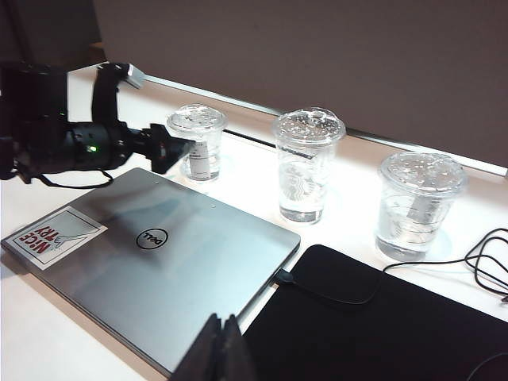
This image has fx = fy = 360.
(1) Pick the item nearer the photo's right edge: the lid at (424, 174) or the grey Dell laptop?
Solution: the lid
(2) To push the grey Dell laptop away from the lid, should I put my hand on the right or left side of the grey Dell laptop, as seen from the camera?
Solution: right
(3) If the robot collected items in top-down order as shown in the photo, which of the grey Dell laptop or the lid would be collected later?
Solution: the grey Dell laptop
